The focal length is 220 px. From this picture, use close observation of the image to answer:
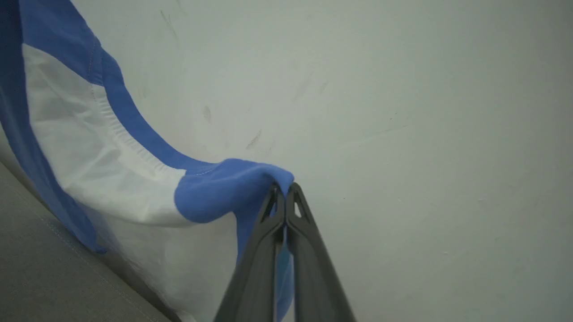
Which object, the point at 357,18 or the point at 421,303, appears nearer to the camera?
the point at 357,18

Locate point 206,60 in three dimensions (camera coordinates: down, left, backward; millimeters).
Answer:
(-126, 86, -237)

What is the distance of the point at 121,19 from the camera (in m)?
0.271

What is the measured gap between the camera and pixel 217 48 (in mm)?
228

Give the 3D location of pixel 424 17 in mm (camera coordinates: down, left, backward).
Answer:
(-115, -100, -155)

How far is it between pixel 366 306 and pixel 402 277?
0.057m

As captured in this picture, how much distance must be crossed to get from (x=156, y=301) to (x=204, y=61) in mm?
345

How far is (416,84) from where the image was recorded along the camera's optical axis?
169mm

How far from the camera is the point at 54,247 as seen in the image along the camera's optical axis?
0.291 metres

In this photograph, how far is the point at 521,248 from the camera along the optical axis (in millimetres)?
170

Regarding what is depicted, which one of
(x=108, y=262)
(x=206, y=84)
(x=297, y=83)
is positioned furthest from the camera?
(x=108, y=262)

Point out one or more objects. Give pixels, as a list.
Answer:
- garment (111, 170)

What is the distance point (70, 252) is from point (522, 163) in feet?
1.688

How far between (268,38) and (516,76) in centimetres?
19.5

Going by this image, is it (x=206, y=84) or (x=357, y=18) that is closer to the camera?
(x=357, y=18)

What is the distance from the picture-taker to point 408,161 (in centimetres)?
18.7

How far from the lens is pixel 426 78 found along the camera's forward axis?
166 millimetres

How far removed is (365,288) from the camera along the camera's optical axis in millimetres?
237
